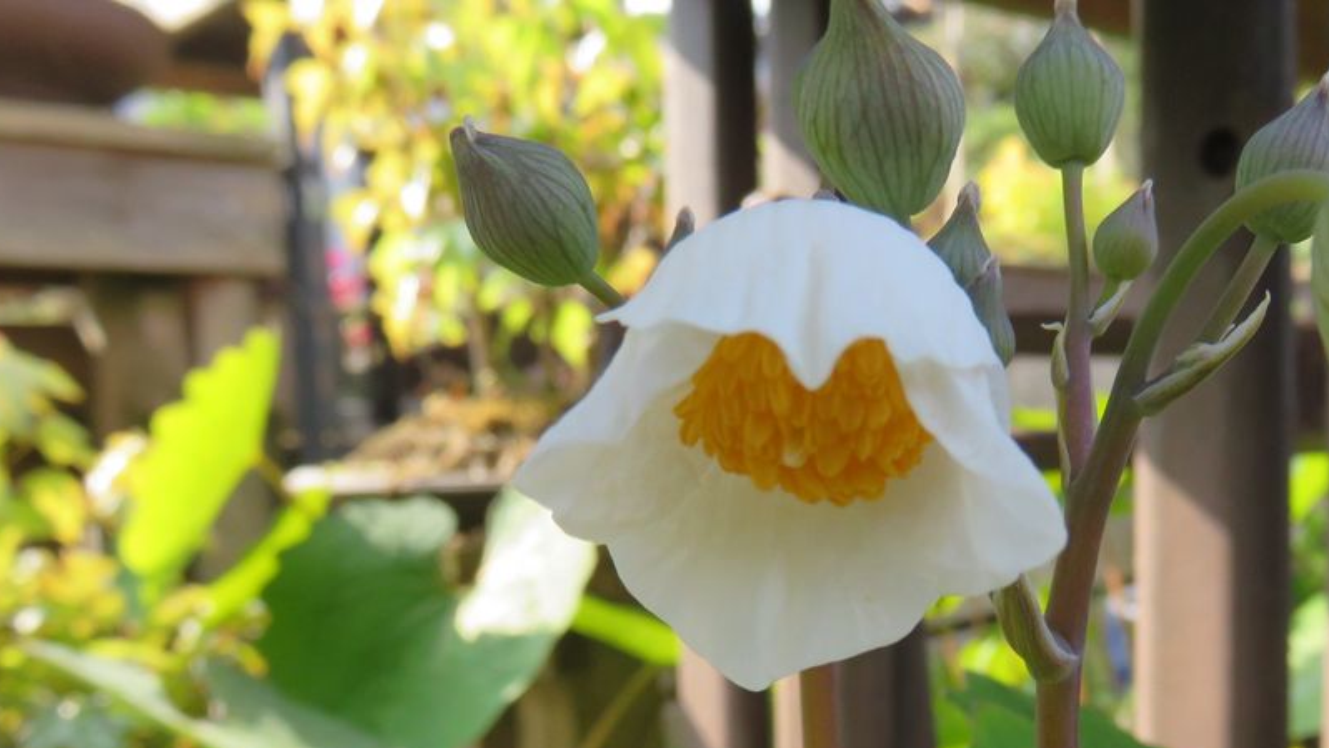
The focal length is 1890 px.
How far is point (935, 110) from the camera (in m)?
0.189
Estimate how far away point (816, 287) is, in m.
0.169
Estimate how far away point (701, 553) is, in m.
0.187
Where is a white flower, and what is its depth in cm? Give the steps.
Location: (800, 445)
Opposite edges: (548, 433), (1035, 468)
Size in pixels = sqrt((1035 - 548)^2 + (468 - 433)^2) = 488 px
Actual size: about 4.6 cm
Depth = focal length * actual size / size in pixels = 1890 * 4.6 / 488 = 17.8 cm
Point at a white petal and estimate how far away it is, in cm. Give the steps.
Location: (815, 289)
Opposite edges: (660, 269), (971, 312)
Size in pixels = sqrt((971 - 660)^2 + (312 - 269)^2) = 314 px
Actual size: about 2.8 cm
Depth = focal length * actual size / size in pixels = 1890 * 2.8 / 314 = 16.9 cm
